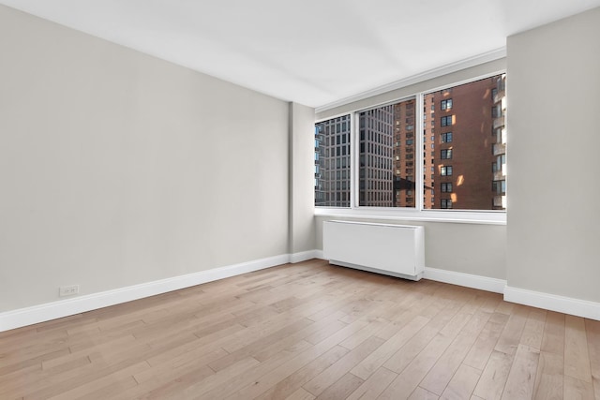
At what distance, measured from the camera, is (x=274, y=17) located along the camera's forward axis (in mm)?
2600

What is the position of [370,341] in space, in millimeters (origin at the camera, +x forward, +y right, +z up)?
(2211, 563, -1127)

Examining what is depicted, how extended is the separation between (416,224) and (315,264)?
5.85 feet

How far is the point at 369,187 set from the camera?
15.7ft

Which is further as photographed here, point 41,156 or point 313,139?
point 313,139

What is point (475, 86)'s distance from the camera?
359 centimetres

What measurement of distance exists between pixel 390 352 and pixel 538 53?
3260 millimetres

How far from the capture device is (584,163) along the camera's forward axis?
2.61m

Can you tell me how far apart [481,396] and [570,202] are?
86.7 inches

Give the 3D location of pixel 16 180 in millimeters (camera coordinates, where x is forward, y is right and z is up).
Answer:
(2486, -2538, 176)

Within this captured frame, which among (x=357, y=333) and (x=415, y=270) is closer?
(x=357, y=333)

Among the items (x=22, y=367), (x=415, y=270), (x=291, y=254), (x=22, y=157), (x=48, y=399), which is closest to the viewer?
(x=48, y=399)

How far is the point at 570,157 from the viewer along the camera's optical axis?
2.68 meters

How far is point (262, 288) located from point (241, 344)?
1324 mm

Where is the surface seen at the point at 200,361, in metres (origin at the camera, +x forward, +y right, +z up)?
(1.96, -0.71, -1.14)

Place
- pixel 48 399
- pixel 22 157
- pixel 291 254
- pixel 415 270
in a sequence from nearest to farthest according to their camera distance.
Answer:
pixel 48 399, pixel 22 157, pixel 415 270, pixel 291 254

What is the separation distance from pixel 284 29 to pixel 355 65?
1.15 m

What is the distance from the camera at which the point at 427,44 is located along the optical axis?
10.1 ft

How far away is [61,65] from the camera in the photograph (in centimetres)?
270

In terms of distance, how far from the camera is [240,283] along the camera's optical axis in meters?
3.74

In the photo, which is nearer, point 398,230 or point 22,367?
point 22,367

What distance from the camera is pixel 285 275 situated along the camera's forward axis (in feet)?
13.4

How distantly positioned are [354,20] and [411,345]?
2.90m
